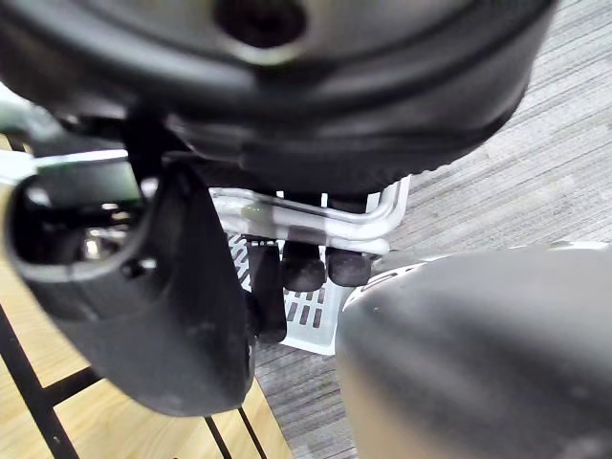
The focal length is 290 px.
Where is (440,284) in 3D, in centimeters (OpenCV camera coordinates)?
(5.7, 2.3, 12.8)

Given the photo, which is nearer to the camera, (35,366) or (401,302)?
(401,302)

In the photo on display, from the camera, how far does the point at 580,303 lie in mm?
87

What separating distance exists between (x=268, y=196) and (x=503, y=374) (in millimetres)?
85

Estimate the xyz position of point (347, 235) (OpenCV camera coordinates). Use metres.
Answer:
(0.012, 0.001, 0.097)

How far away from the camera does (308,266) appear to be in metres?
0.110

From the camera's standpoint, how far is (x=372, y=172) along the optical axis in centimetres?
6.5

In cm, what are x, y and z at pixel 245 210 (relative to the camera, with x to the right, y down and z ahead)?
(-2.1, -0.7, 9.1)

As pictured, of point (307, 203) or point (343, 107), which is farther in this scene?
point (307, 203)

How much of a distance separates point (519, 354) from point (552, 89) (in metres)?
0.758

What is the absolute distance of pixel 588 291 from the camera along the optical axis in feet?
0.293

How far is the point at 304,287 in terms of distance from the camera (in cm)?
11.2

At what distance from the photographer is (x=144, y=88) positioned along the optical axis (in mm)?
43

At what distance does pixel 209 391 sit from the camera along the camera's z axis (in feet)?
0.227

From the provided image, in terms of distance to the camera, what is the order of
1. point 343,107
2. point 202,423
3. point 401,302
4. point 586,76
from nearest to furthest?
point 343,107 < point 401,302 < point 202,423 < point 586,76

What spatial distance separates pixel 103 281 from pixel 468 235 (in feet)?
2.386

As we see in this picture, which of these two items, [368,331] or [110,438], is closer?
[368,331]

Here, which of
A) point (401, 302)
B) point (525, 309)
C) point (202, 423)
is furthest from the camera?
point (202, 423)

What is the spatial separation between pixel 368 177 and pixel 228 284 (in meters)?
0.041

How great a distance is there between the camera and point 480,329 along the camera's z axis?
0.097 metres

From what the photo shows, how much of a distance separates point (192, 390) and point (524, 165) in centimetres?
76.3

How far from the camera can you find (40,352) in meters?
0.210

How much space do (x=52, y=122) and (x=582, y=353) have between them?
125 millimetres
